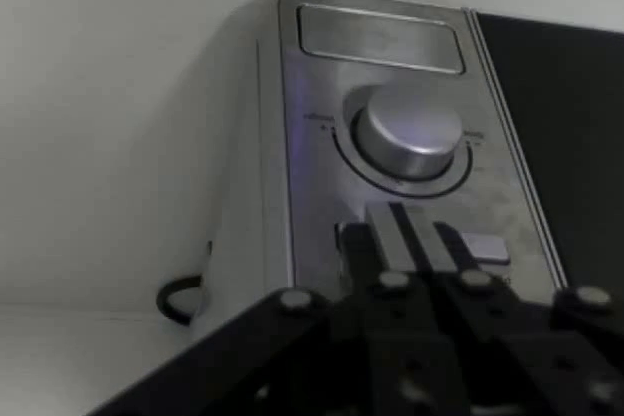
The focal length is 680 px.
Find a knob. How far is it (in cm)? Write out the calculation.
Pixel: (410, 123)
Endpoints: (361, 111), (453, 153)
Size in the image = √((453 - 361)² + (153 - 111)²) = 101 px
Actual size ≈ 2.9 cm
Distance = focal length × actual size / size in the image = 680 × 2.9 / 101 = 19.5 cm
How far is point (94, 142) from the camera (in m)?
0.335
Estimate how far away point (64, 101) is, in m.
0.314
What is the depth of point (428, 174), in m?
0.203
